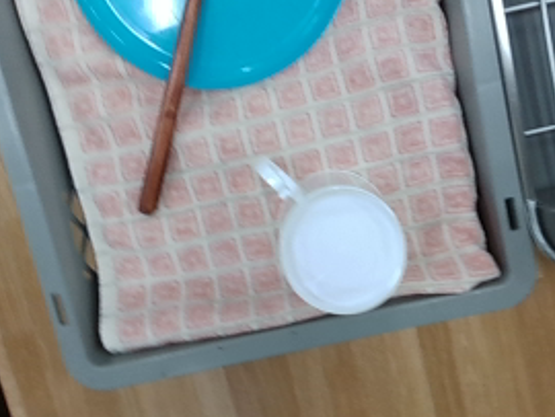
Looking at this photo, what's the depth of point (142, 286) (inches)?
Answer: 16.5
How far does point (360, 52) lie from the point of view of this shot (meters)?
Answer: 0.387
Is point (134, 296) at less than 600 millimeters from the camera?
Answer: yes
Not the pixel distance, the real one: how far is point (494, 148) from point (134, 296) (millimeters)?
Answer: 245
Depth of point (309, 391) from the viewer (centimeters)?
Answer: 52.5
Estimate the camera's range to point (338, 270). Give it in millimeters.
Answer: 326
